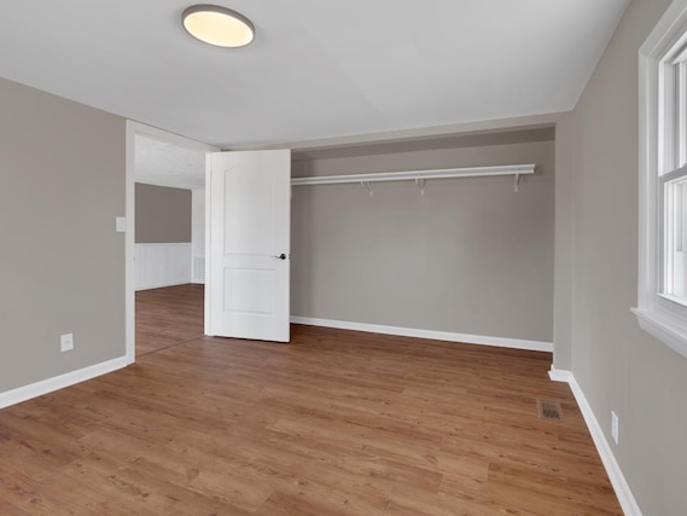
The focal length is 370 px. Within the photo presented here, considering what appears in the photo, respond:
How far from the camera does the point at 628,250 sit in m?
1.62

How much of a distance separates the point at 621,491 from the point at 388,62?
2.47 metres

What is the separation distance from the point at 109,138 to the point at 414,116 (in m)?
2.58

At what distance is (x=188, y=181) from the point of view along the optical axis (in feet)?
25.7

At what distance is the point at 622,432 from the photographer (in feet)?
5.40

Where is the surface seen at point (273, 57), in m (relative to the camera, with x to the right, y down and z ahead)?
(-0.40, -1.16, 2.14)

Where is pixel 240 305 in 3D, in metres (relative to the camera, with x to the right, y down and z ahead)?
(-1.14, 0.53, 4.15)

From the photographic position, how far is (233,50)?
2.06 meters

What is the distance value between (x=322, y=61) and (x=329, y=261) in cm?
283

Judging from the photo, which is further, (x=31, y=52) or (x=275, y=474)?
(x=31, y=52)

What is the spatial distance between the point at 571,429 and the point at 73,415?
313 centimetres

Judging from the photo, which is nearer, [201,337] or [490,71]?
[490,71]

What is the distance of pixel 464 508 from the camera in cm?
158

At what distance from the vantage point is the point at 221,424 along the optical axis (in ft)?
7.53

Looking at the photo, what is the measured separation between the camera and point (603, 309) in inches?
79.7

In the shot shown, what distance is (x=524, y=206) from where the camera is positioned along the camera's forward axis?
376 centimetres

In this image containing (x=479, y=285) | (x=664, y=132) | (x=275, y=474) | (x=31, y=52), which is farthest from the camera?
(x=479, y=285)

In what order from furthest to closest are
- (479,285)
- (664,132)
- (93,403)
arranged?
(479,285) > (93,403) > (664,132)

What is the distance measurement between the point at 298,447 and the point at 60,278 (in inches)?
88.7

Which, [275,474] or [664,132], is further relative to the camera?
[275,474]

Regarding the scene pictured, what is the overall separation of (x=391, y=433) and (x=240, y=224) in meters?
2.77

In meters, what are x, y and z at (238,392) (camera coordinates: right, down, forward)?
(-0.78, 1.00, 2.78)

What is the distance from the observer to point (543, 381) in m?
2.94
